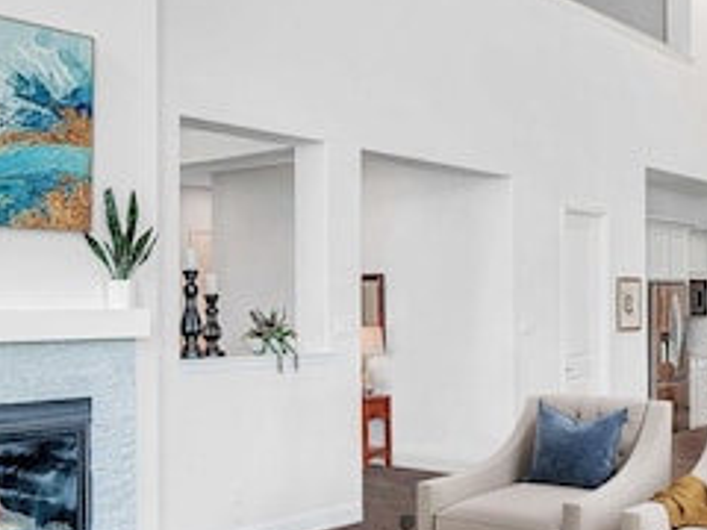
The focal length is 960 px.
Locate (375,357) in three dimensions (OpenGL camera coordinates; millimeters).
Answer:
(220, -808, -8400)

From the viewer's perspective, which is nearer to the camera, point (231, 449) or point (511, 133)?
point (231, 449)

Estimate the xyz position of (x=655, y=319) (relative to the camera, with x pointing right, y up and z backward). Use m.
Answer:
(3.03, -0.55, -9.27)

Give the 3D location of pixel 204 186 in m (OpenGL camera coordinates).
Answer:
(-1.55, 0.84, -11.02)

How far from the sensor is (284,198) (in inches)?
384

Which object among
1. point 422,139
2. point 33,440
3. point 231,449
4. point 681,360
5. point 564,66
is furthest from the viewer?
point 681,360

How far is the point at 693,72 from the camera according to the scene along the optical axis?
31.5ft

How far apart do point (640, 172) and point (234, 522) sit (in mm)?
5229

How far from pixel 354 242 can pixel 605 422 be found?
2.35 meters

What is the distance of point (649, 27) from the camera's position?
9674 millimetres

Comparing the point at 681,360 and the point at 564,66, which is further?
the point at 681,360

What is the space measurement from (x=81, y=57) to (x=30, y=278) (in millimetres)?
1057

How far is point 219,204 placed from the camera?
34.4ft

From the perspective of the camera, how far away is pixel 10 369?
179 inches

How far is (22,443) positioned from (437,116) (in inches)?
140

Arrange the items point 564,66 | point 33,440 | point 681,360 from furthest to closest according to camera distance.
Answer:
point 681,360
point 564,66
point 33,440

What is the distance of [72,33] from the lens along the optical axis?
484 centimetres

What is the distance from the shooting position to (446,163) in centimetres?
696

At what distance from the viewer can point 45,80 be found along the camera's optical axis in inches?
187

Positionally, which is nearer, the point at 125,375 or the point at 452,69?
the point at 125,375

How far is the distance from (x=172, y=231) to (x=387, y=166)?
304 cm

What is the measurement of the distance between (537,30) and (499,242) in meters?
1.79

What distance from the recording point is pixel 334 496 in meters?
6.03
